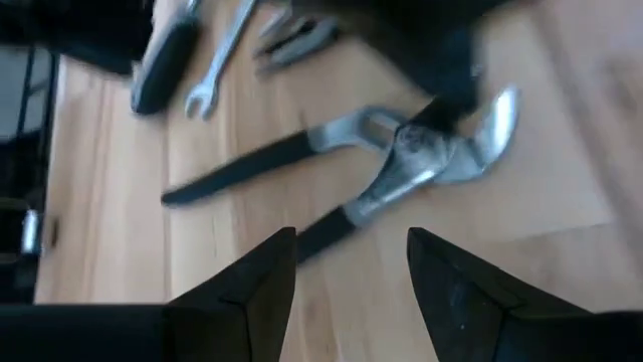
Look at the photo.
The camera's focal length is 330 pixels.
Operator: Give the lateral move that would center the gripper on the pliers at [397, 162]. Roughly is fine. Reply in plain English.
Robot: Close to 24 millimetres right.
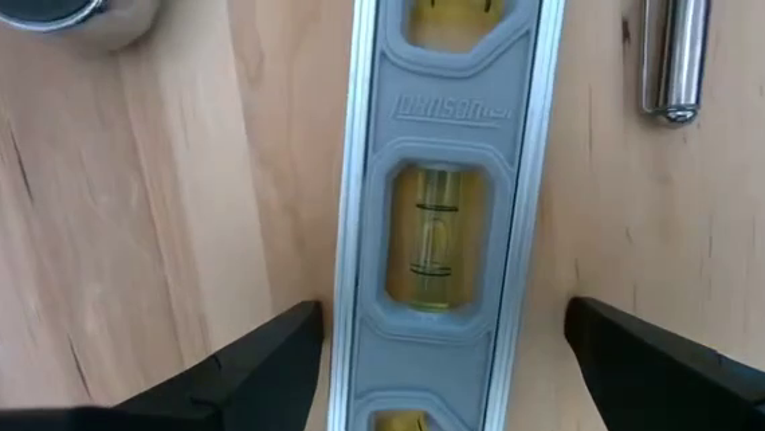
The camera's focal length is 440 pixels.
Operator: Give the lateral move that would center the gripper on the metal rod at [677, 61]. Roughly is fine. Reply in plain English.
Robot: Close to 41 millimetres right.
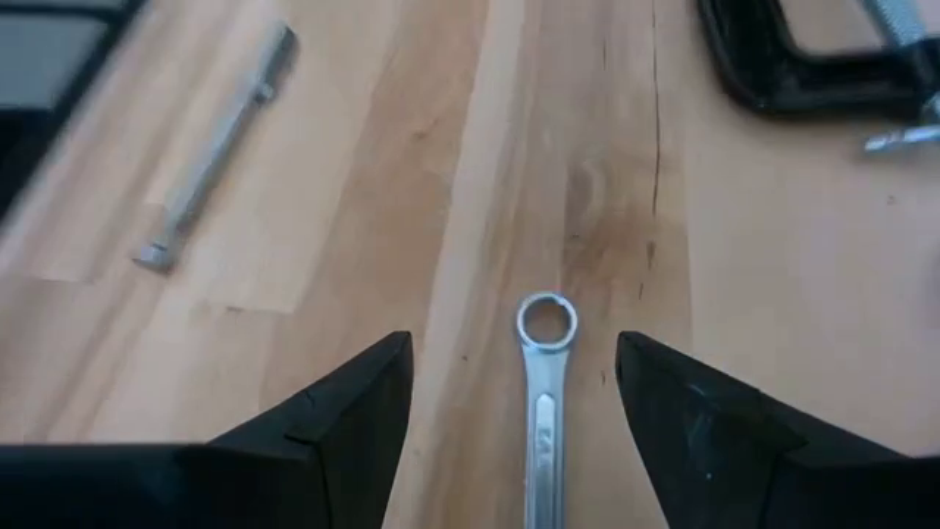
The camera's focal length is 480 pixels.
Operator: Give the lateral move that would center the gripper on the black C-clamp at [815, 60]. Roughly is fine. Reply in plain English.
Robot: Close to 120 millimetres right.
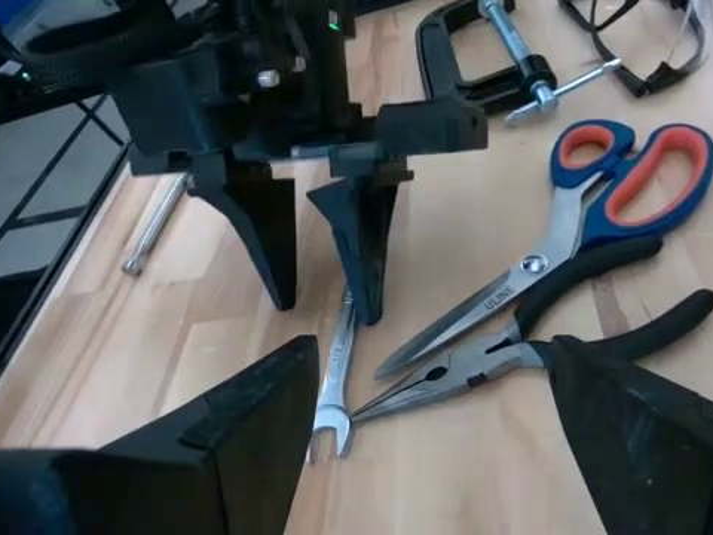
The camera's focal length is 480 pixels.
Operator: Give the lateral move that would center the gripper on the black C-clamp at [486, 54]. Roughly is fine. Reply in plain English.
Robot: Close to 60 millimetres right.
